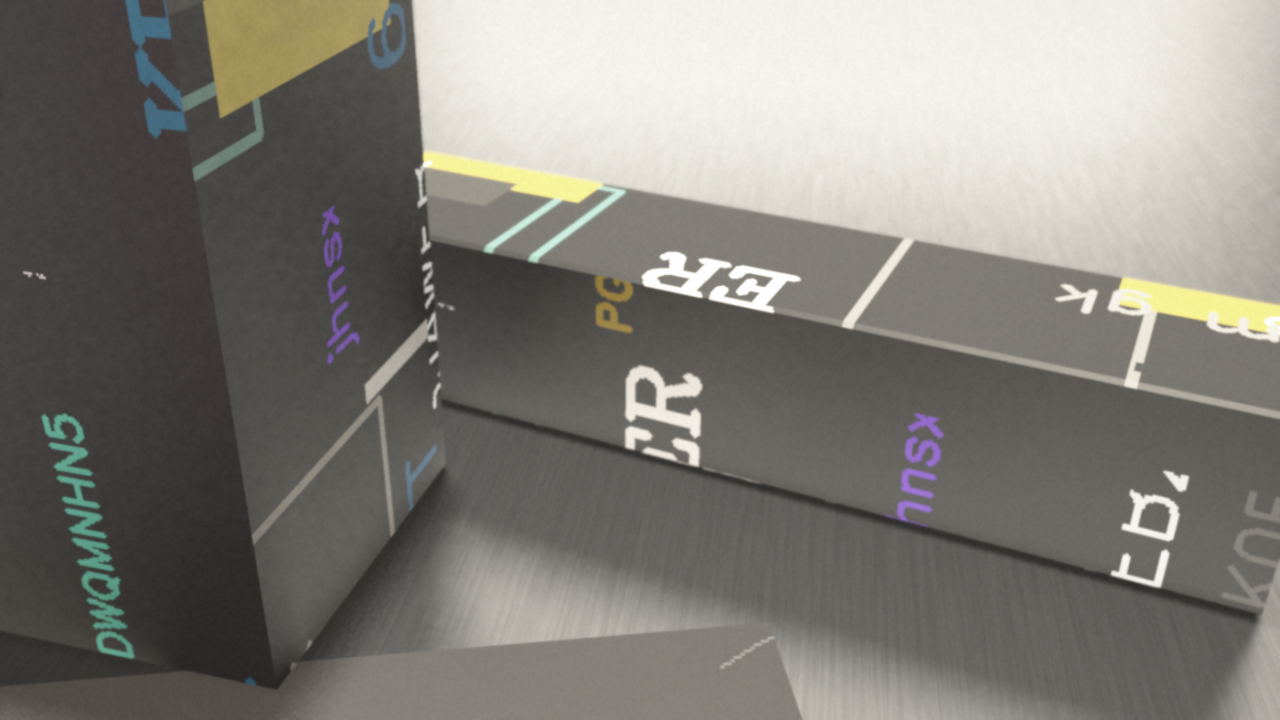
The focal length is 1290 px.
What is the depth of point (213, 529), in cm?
18.2
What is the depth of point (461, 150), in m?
0.41
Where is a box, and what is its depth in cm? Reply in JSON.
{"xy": [872, 372], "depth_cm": 22.4}
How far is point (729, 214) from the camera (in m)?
0.27
